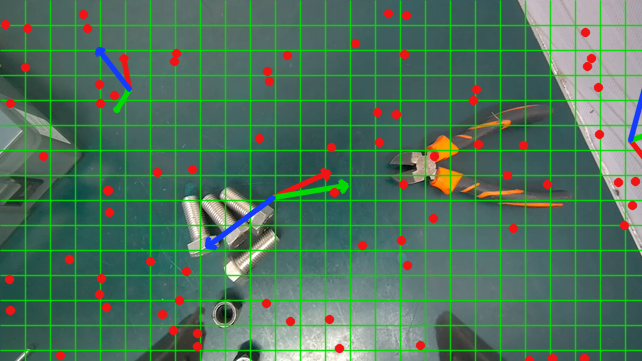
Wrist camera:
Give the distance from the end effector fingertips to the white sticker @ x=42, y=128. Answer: 0.286 meters
